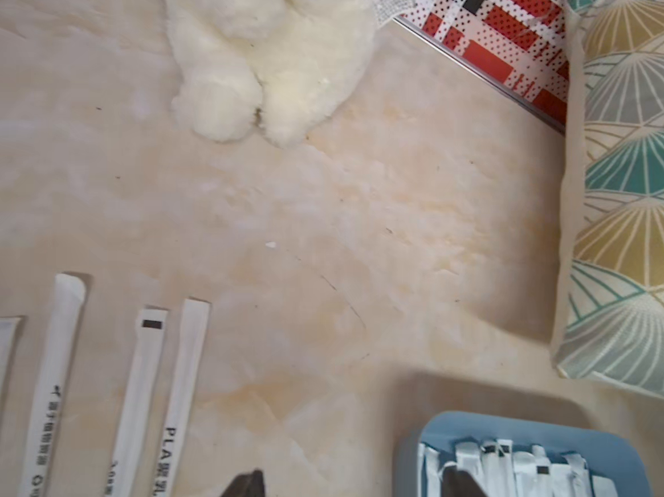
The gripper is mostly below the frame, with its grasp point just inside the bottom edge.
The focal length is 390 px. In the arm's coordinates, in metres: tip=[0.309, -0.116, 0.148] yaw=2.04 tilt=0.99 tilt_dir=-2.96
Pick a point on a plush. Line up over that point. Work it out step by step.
Plush: pixel (270, 2)
Where the gripper would land: (249, 486)
Error right in the picture: about -0.033 m (as if seen from straight overhead; perspective puts the point's pixel right of the landing spot)
Error up in the picture: about 0.224 m
Picture right, in the arm's axes = (cos(yaw), sin(yaw)) = (cos(2.04), sin(2.04)) = (-0.452, 0.892)
Picture up, in the arm's axes = (-sin(yaw), cos(yaw)) = (-0.892, -0.452)
Move = error right * picture right + error up * picture up = -0.033 * (-0.452, 0.892) + 0.224 * (-0.892, -0.452) = (-0.185, -0.131) m
Target = tip + move = (0.309, -0.116) + (-0.185, -0.131) = (0.124, -0.247) m
Distance to move = sqrt((-0.185)^2 + (-0.131)^2) = 0.227 m
Lined up already (within 0.02 m)? 0.227 >= 0.02, so no
